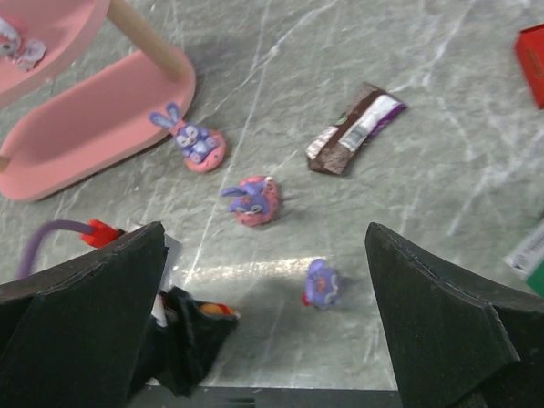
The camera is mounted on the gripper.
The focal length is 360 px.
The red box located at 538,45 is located 15 in from the end effector's fingertips.
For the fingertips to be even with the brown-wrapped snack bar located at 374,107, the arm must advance 10 in.
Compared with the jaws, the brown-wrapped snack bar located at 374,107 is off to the right.
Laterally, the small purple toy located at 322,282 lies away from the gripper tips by 2 in to the right.
